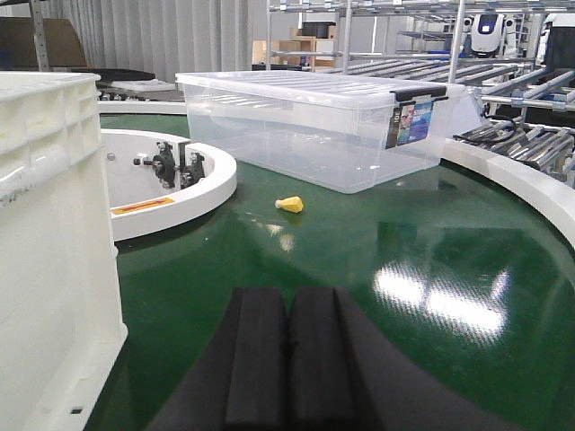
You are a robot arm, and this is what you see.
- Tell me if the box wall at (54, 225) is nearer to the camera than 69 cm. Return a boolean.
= true
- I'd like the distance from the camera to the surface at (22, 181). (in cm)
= 24.1
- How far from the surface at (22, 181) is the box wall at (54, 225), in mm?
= 56
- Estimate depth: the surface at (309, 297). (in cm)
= 11.2
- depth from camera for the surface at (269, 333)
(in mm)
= 96
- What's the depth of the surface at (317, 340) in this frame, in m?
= 0.096
